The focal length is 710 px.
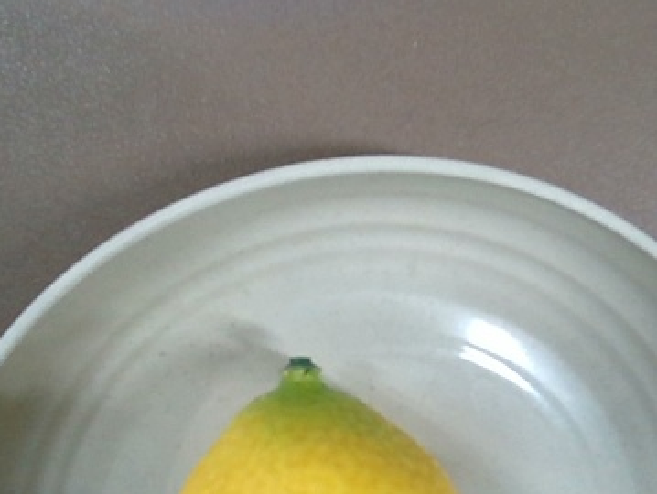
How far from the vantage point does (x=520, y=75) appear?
164 millimetres

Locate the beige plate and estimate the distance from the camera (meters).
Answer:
[639,432], 0.157 meters

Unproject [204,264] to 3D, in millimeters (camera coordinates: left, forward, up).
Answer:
(25, 148, -4)

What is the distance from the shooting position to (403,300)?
0.510 feet

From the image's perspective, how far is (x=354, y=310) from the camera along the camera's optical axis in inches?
6.13

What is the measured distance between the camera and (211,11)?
0.528 feet

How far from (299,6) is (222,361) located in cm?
7.9

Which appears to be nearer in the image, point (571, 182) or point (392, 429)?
point (392, 429)

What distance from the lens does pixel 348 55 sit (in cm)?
16.3

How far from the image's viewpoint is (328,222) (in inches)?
5.80

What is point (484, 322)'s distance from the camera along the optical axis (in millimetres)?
156

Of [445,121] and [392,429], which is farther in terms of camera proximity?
[445,121]

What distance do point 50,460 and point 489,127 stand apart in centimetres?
12.3

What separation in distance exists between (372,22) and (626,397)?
0.335 ft

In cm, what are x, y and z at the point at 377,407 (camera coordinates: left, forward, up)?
(-1.1, 15.9, -3.7)

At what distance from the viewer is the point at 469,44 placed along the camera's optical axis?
0.536 ft

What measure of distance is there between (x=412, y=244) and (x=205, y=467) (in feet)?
0.203
